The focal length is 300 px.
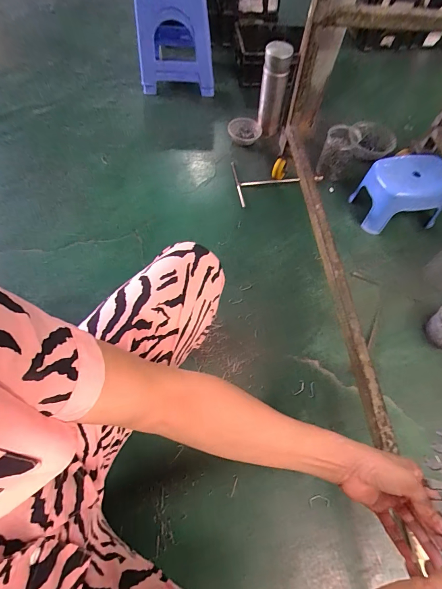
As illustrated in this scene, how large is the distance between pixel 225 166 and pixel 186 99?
0.448 metres

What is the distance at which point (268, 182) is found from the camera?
101.8 centimetres

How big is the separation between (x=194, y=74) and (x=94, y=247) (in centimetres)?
81.9

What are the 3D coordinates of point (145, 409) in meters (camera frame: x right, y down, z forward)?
(-0.067, 0.106, 0.275)

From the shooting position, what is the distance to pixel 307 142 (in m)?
1.201

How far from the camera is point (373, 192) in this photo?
0.906 meters

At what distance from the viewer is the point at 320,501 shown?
57.5cm

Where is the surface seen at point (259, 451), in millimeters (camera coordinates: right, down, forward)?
(44, 175, 325)

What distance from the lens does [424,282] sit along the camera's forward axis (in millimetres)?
810

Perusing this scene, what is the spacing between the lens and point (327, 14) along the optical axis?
0.738 m

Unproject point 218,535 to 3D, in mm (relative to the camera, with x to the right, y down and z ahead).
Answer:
(-2, 465, 557)

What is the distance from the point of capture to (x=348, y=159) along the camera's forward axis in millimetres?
970

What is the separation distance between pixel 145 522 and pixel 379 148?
4.234 ft

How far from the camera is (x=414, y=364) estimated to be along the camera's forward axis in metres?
0.713

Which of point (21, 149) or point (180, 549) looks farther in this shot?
point (21, 149)

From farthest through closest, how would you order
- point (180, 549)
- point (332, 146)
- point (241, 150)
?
point (241, 150)
point (332, 146)
point (180, 549)

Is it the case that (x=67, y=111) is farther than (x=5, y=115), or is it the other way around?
(x=67, y=111)

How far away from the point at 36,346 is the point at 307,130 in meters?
1.235

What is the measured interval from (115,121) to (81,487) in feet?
4.296

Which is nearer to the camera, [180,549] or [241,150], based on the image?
[180,549]

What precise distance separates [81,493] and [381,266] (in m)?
0.869

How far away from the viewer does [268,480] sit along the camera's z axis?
597mm

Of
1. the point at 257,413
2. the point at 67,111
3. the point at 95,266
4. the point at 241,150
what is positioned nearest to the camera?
the point at 257,413
